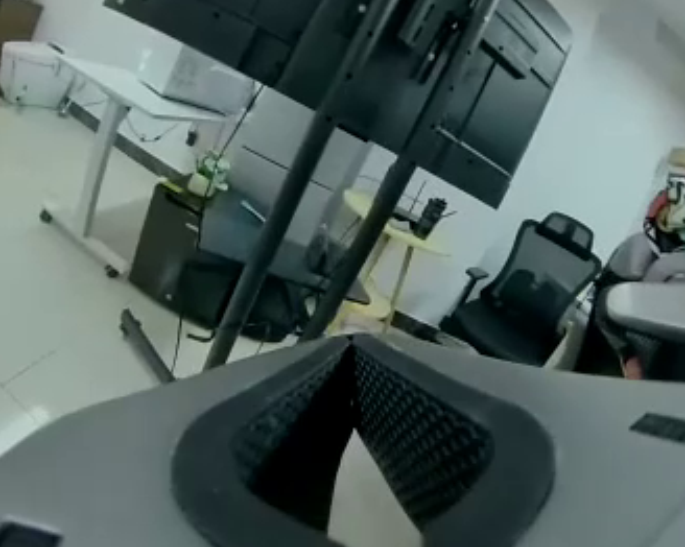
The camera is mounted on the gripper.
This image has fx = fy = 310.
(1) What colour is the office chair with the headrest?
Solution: The office chair is black.
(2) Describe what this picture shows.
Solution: It is a tilted view of an office-like room with a large screen on a dark stand, a white desk, a potted plant, a small yellow table and a mesh chair, with part of the gripper in the foreground.
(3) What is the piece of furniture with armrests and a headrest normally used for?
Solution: Sitting on.
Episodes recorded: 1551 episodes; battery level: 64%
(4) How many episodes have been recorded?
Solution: 1551 episodes have been recorded.
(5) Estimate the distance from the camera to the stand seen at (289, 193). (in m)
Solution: 0.62
